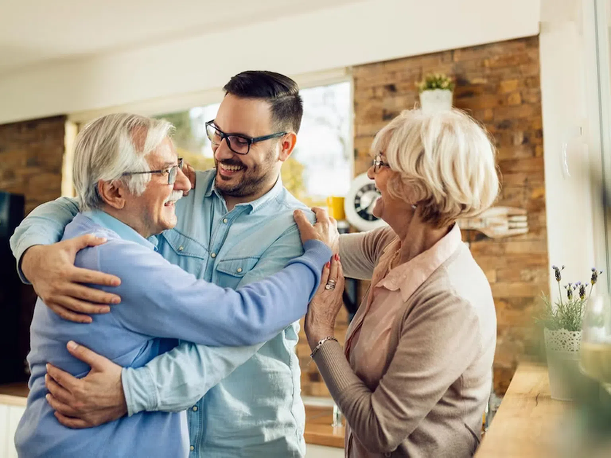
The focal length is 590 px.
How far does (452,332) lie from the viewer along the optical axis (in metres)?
1.24

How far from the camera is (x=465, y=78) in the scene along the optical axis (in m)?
3.61

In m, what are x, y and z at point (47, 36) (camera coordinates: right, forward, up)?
(-1.99, 4.55, 1.48)

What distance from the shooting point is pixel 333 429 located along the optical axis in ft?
10.8

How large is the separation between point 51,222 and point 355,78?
2896mm

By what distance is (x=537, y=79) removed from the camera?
11.2 ft

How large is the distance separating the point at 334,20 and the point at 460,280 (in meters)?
3.11

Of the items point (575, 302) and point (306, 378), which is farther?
point (306, 378)

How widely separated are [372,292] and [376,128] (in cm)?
249

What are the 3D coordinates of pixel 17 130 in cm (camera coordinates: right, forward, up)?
(-264, 540, 90)

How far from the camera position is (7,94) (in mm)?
5453

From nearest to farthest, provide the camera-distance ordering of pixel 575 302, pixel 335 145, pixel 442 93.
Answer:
pixel 575 302
pixel 442 93
pixel 335 145

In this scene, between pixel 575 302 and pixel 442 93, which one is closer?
pixel 575 302

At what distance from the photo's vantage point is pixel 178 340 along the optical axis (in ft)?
4.11

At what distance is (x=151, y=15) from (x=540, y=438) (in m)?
3.89

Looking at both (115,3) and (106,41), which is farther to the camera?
(106,41)

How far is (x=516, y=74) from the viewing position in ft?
11.4

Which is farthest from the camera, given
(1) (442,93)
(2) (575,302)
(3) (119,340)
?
(1) (442,93)

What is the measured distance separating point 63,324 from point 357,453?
29.0 inches

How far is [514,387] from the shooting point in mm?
1960

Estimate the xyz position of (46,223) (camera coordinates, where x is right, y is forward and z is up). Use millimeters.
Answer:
(-608, 1385, 14)

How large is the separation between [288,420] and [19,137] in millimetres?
4875

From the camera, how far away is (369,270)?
1.80 m
